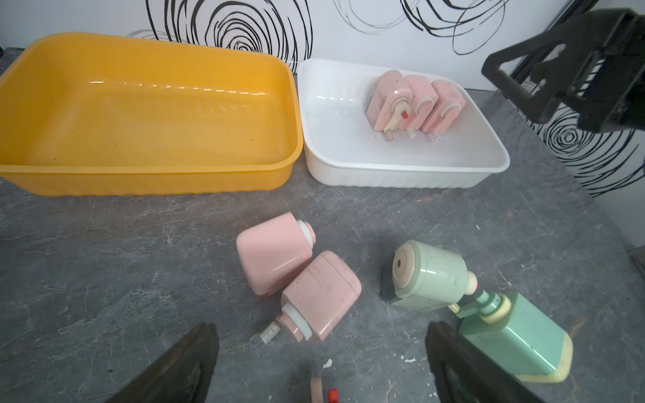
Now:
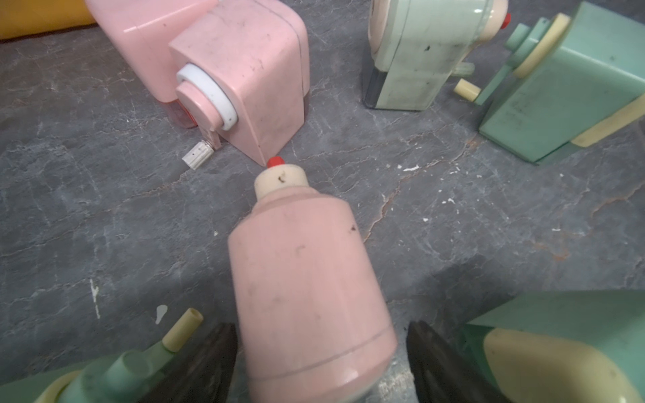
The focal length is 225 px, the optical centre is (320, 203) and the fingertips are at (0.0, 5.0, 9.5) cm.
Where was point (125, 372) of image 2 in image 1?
out of view
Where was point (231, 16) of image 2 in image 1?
[323, 281]
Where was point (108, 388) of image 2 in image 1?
out of view
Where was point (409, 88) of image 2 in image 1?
[415, 305]
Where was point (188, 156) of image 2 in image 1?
[265, 335]
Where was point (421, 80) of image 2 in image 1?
[423, 305]
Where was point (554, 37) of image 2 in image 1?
[503, 314]
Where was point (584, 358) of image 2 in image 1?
out of view
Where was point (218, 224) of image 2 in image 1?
[272, 388]
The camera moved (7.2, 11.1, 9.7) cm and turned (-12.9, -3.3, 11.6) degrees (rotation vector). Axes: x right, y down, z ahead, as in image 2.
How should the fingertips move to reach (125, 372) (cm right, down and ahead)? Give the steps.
Match in image 1: out of view, so can't triangulate
Depth ≈ 8.2 cm
Right of the camera ≈ -7.2 cm
Down from the camera ≈ 5.8 cm
From the fingertips = (right, down, depth) - fingertips = (-7.2, 5.8, 8.2) - (0.0, 5.0, 9.5) = (-7.2, 0.8, -1.3) cm
Would the fingertips close on that exact spot? no
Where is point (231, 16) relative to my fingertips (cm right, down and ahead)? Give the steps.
Match in image 1: (323, 281)
Lens distortion: small, but non-square pixels can throw off triangulation
Depth ≈ 12.2 cm
Right of the camera ≈ -4.8 cm
Down from the camera ≈ -9.5 cm
From the fingertips = (right, down, depth) - fingertips = (-4.8, -9.5, 12.2) - (0.0, 5.0, 9.5) = (-4.8, -14.5, 2.7) cm
Would the fingertips close on that exact spot? no
